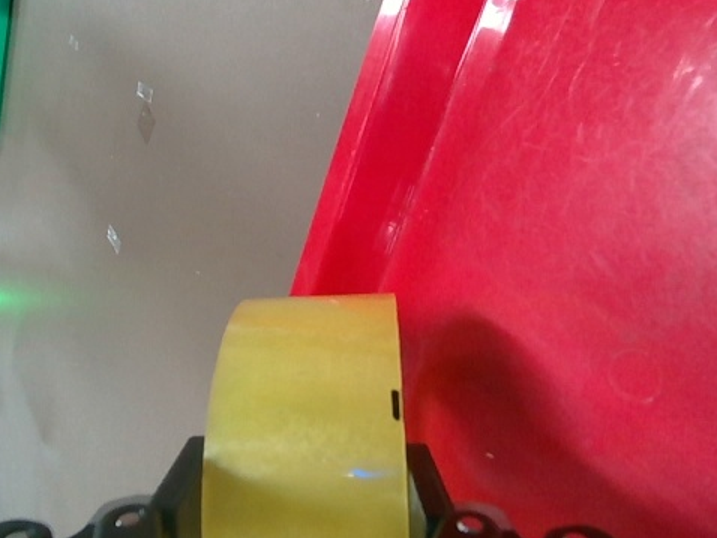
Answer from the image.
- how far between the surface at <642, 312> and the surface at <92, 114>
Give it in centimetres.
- about 52.6 centimetres
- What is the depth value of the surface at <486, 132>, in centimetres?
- about 21.4 centimetres
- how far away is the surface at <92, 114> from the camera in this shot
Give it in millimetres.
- about 543 millimetres
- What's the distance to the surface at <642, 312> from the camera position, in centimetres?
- about 17.3 centimetres
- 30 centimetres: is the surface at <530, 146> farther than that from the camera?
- no
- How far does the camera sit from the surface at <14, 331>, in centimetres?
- about 77.1 centimetres
